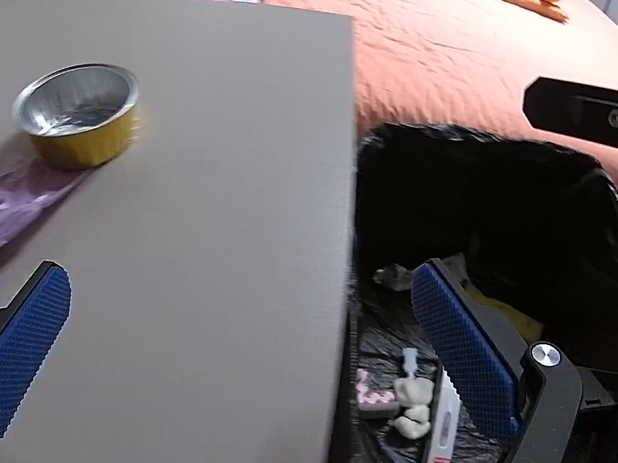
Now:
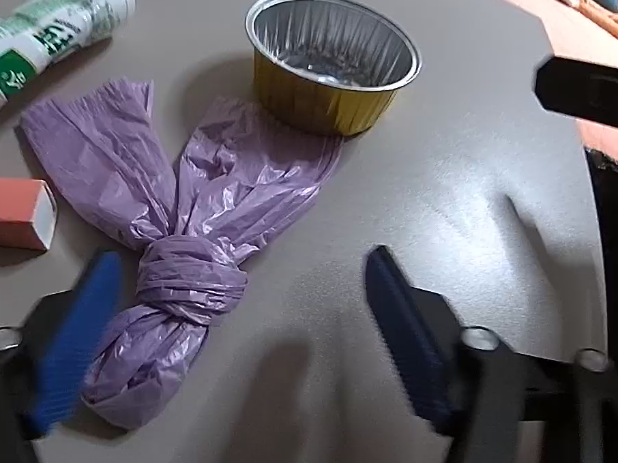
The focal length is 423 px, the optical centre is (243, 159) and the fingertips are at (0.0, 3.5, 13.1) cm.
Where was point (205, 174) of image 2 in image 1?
out of view
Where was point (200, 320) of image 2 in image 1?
out of view
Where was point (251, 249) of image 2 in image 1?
out of view
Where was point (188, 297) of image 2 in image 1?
out of view
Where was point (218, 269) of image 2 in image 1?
out of view
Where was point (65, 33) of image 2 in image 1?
out of view
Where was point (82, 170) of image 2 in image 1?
out of view
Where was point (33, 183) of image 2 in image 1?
out of view
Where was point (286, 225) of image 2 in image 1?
[20, 229]
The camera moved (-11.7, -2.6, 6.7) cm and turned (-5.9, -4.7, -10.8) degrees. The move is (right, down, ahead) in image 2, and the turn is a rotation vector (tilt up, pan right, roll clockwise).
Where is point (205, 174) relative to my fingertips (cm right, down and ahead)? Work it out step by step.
In image 1: out of view, so can't triangulate
Depth by eye ≈ 16.0 cm
Right of the camera = (x − centre x) × depth / focal length = (205 − 243) × 16.0 / 423 = -1.4 cm
Down from the camera = (y − centre y) × depth / focal length = (174 − 159) × 16.0 / 423 = 0.6 cm
From the fingertips = (right, down, depth) − fingertips = (-1.4, 0.6, 16.0) − (0.0, 3.5, 13.1) = (-1.4, -2.9, 2.9) cm
Between the fingers? no
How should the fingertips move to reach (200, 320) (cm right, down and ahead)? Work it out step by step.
In image 1: out of view, so can't triangulate
Depth by eye ≈ 11.1 cm
Right of the camera ≈ -1.2 cm
Down from the camera ≈ 4.5 cm
From the fingertips = (right, down, depth) − fingertips = (-1.2, 4.5, 11.1) − (0.0, 3.5, 13.1) = (-1.2, 1.0, -2.0) cm
Between the fingers? yes
